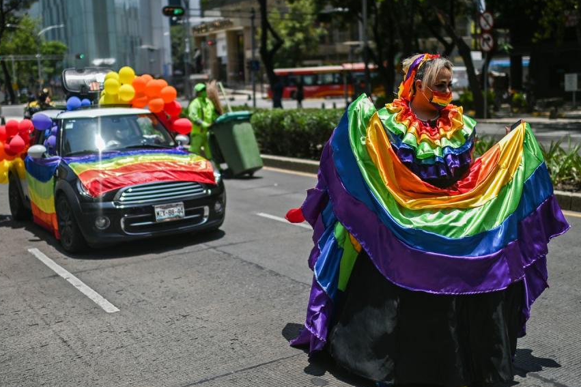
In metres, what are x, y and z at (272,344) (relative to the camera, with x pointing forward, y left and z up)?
(5.03, 0.13, -1.05)

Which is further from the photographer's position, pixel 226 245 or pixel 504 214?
pixel 226 245

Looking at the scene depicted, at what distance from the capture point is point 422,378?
4.03 metres

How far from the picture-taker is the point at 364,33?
103 feet

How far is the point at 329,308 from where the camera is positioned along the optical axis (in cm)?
429

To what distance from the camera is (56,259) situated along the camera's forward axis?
7826mm

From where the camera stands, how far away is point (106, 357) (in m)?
4.89

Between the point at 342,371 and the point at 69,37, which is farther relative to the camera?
the point at 69,37

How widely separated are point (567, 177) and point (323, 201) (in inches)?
265

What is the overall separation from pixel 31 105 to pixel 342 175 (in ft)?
56.1

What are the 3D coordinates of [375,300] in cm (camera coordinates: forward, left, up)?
(404, -47, -60)

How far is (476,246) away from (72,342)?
9.87ft

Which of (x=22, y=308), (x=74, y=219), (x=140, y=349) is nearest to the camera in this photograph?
(x=140, y=349)

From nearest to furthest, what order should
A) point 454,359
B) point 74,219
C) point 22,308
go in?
point 454,359, point 22,308, point 74,219

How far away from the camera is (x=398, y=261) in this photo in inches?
155

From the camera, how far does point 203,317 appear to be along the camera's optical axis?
5697 mm

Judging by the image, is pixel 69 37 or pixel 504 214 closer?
pixel 504 214

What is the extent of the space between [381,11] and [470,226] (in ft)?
114

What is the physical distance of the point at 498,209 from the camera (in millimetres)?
4091

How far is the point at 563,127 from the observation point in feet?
74.1

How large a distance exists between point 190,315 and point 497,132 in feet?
55.1

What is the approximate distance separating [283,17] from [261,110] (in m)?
59.1

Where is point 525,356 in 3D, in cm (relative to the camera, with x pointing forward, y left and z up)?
(471, -153, -107)
